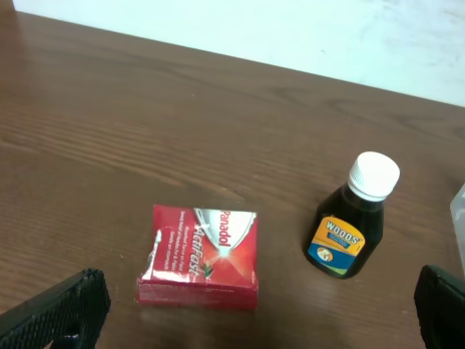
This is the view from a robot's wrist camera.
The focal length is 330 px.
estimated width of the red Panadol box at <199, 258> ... 7.7 cm
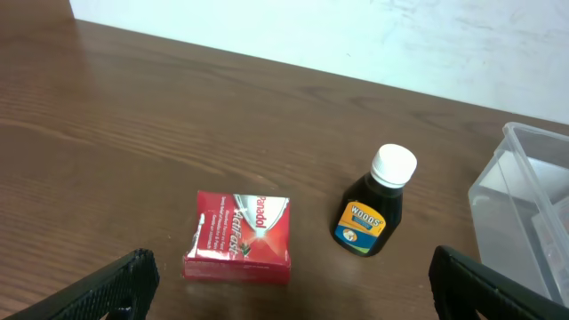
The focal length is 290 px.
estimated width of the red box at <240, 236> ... 7.7 cm
